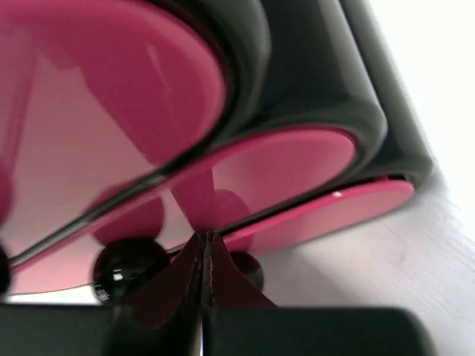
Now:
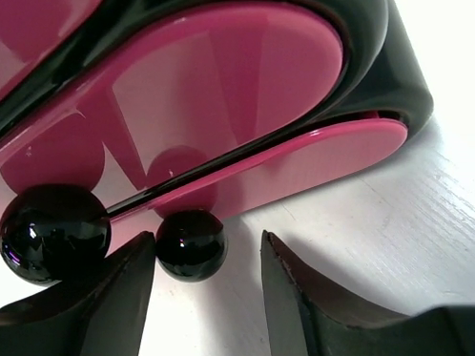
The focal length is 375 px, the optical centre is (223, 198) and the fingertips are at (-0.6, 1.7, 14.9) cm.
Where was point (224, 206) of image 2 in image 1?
[261, 246]
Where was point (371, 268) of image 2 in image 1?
[391, 299]
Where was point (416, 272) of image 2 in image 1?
[430, 302]
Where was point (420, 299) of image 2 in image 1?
[435, 324]
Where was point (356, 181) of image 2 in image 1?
[375, 223]
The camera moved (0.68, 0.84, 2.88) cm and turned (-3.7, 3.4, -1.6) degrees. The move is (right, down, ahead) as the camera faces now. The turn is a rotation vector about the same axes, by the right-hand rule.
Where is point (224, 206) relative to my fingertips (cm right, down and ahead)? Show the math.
Same point in image 1: (261, 246)
Lens distortion: small
Corrected for the turn = (261, 246) rotated by (3.7, -3.4, 1.6) degrees = (237, 222)
Parallax in y = 222 - 206 = 16 px
Pixels from centre = 222 - 198 = 24 px
Depth = (focal length * move down - pixels from centre * move ahead) / parallax = (375 * 0.84 - 24 * 2.88) / 16 = (315 - 69.12) / 16 = 245.88 / 16 = 15.4 cm
Right of the camera = (x - centre x) * depth / focal length = (224 - 223) * 15.4 / 375 = 0.0 cm
Down from the camera = (y - centre y) * depth / focal length = (206 - 198) * 15.4 / 375 = 0.3 cm
From the fingertips = (right, down, depth) - fingertips = (0.0, 0.3, 15.4) - (-0.6, 1.7, 14.9) = (0.6, -1.4, 0.5) cm
Between the fingers? maybe
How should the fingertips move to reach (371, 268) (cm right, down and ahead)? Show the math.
Same point in image 1: (391, 299)
Lens distortion: small, but there's too little parallax to triangulate reliably
Depth ~ 14.3 cm
Right of the camera = (x - centre x) * depth / focal length = (371 - 223) * 14.3 / 375 = 5.6 cm
Down from the camera = (y - centre y) * depth / focal length = (268 - 198) * 14.3 / 375 = 2.7 cm
From the fingertips = (right, down, depth) - fingertips = (5.6, 2.7, 14.3) - (-0.6, 1.7, 14.9) = (6.2, 1.0, -0.6) cm
Between the fingers? no
